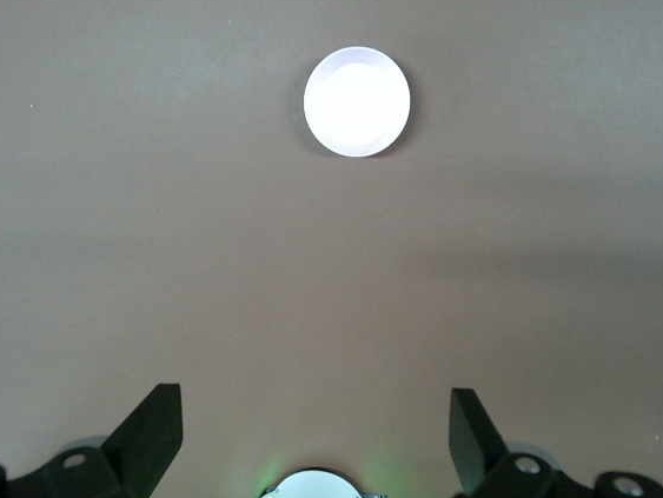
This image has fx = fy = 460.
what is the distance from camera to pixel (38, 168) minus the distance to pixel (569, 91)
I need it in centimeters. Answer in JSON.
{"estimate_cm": 10.6}
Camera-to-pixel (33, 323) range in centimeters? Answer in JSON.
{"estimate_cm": 69.5}
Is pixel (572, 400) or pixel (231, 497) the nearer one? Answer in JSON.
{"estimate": "pixel (572, 400)"}
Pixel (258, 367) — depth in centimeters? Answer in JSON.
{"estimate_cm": 67.2}
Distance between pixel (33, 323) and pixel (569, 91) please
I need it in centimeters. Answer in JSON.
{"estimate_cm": 80.3}
